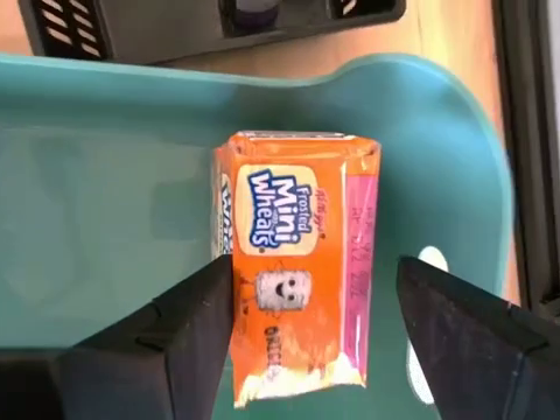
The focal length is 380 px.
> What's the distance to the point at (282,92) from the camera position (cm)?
14.0 centimetres, roughly.
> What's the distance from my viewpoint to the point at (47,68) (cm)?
Approximately 12.9 centimetres.
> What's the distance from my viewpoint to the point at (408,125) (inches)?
About 5.1 inches from the camera.
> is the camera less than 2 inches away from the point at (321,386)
no
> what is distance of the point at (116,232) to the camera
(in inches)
Roughly 8.2 inches.
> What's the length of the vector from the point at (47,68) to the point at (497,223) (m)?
Close to 0.155 metres.
